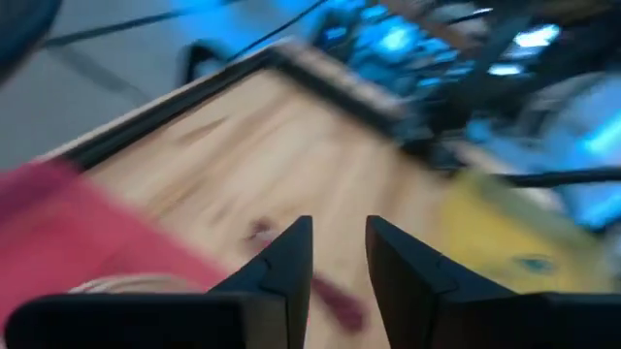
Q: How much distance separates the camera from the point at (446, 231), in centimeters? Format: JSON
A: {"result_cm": 51}
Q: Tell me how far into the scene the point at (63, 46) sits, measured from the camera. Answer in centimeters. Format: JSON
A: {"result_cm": 175}
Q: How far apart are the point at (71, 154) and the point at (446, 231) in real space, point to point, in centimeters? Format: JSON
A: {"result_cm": 52}
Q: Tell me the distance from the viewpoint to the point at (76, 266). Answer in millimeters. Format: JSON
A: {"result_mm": 280}
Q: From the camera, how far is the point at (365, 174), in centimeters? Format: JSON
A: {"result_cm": 53}
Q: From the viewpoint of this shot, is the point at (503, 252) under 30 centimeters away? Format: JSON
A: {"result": false}
